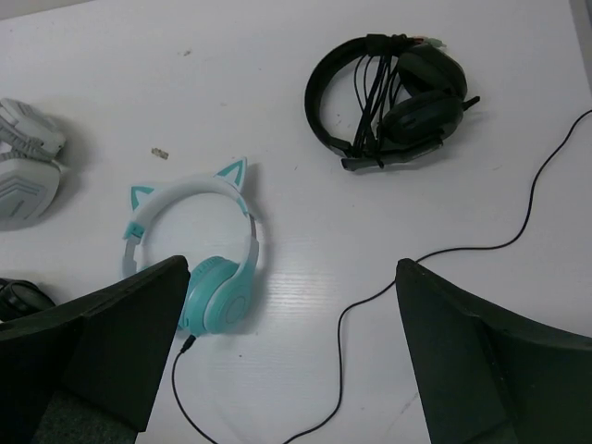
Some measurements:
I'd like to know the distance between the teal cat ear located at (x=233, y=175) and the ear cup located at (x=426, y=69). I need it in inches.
My estimate is 10 inches.
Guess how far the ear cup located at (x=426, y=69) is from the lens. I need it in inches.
15 inches from the camera.
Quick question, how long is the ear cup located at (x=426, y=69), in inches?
I'd guess 3 inches.
